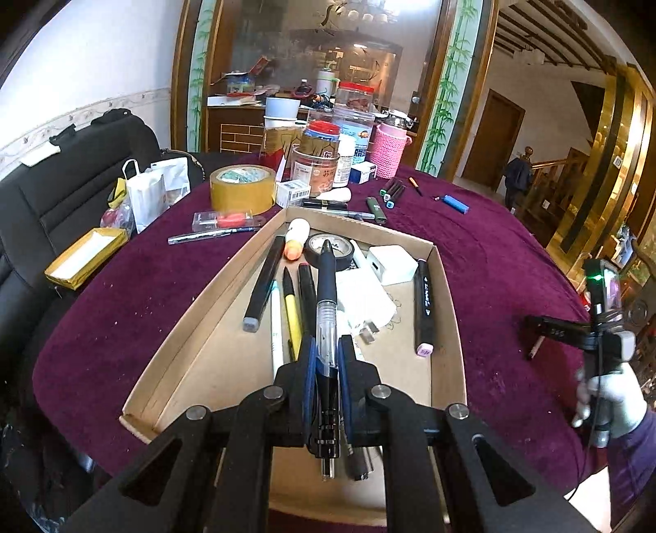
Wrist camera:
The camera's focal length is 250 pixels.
- Is the spot at pixel (314, 484) less than 2 in away from where the picture was taken?
- nope
- Is the spot at pixel (300, 469) less than 2 in away from where the picture was taken?
- nope
- Is the spot at pixel (490, 129) less than 60 in away from where the picture was taken?
- nope
- Is the spot at pixel (242, 410) less than 5 in away from where the picture was taken?
- yep
- Is the spot at pixel (365, 82) less than 19 in away from where the picture was taken?
- nope
- Is the spot at pixel (194, 137) less than 30 in away from where the picture was taken?
- nope
- How far is the spot at pixel (224, 391) from where the picture was taken? Answer in a sentence.
- It's 6.3 in away.
